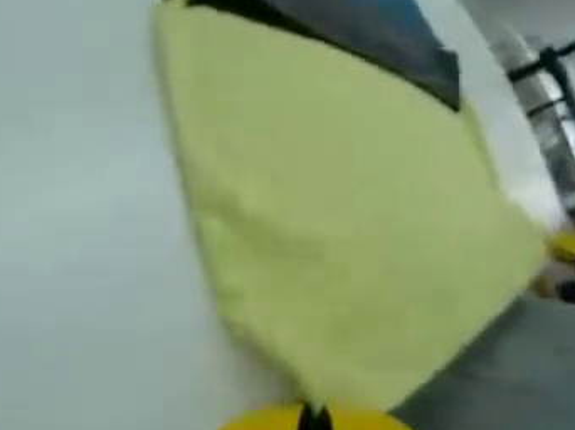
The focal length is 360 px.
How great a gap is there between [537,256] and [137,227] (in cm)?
36.1

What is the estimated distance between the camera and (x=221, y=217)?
14.1 centimetres

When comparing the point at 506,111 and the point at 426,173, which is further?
the point at 506,111

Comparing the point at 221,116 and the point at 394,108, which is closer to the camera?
the point at 221,116

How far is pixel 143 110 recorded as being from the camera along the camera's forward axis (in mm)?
142

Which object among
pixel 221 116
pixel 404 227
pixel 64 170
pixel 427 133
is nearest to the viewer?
pixel 64 170

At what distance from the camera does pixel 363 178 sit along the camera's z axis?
19.6 centimetres

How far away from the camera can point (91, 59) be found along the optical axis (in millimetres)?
134

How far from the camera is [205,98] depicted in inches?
6.14

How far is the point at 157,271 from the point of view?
0.409 feet

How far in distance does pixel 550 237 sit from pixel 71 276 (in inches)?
17.35

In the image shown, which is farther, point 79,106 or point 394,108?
point 394,108

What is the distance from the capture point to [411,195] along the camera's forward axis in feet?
0.71

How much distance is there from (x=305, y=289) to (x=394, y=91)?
0.19 m

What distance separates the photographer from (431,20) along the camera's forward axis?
450mm

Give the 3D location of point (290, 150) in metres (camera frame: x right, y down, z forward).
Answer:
(0.001, -0.032, 0.173)

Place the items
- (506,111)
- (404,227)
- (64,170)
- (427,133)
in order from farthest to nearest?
(506,111) > (427,133) > (404,227) > (64,170)

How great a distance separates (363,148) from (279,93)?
0.198 feet

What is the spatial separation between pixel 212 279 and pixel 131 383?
0.05 m

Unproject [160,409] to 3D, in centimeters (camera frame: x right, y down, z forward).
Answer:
(-4.6, 6.6, 10.6)

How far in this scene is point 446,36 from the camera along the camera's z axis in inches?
18.40

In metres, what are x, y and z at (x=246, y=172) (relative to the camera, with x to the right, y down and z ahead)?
(-0.018, -0.019, 0.153)

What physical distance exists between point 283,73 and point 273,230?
9.8cm
